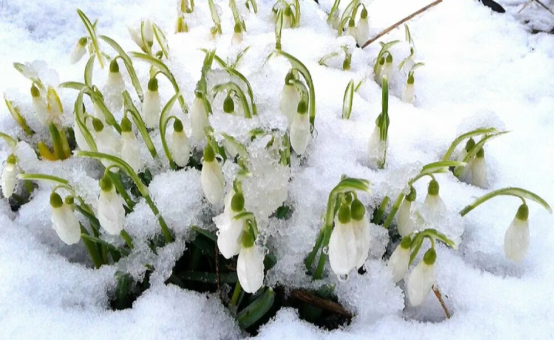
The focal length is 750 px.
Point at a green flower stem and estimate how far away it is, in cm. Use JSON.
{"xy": [138, 184], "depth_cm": 32.4}
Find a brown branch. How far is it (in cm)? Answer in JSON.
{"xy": [320, 302], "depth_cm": 33.4}
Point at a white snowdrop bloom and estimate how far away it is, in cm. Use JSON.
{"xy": [343, 244], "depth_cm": 29.1}
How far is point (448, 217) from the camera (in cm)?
31.6
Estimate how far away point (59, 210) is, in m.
0.312
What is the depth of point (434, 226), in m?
0.312
